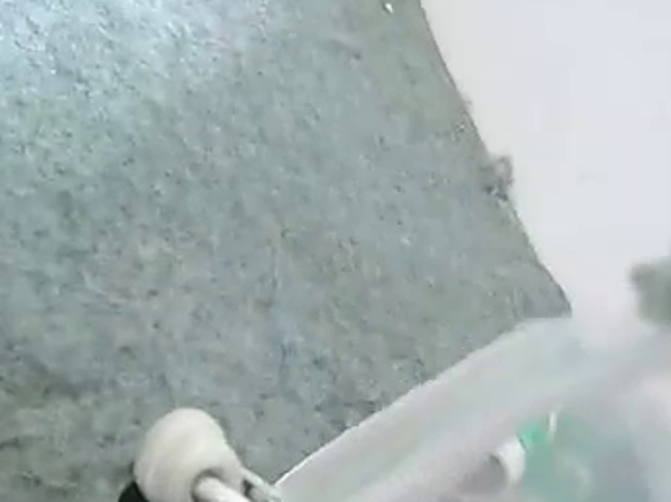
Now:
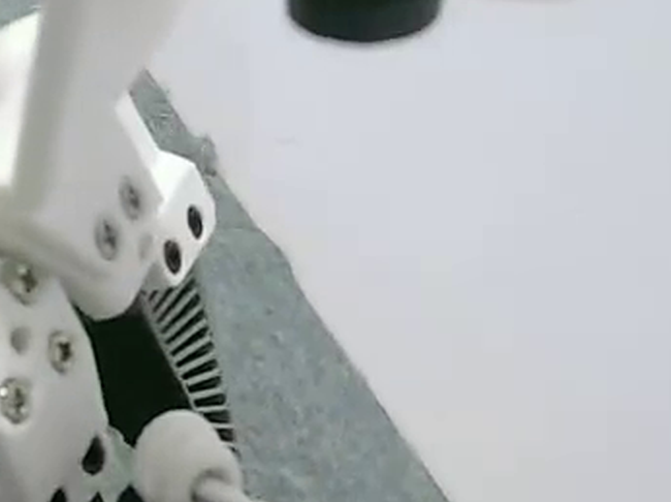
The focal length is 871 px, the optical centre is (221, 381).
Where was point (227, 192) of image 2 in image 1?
[515, 220]
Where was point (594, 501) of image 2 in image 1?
out of view
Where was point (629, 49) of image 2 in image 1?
out of view
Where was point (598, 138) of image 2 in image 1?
out of view
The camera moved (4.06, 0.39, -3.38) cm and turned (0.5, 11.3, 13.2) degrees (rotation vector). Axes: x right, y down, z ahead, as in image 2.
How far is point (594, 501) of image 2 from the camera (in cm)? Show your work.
Match in image 1: out of view, so can't triangulate
Depth by eye ≈ 48.3 cm
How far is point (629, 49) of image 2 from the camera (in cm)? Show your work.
Match in image 1: out of view, so can't triangulate
Depth by eye ≈ 46.6 cm
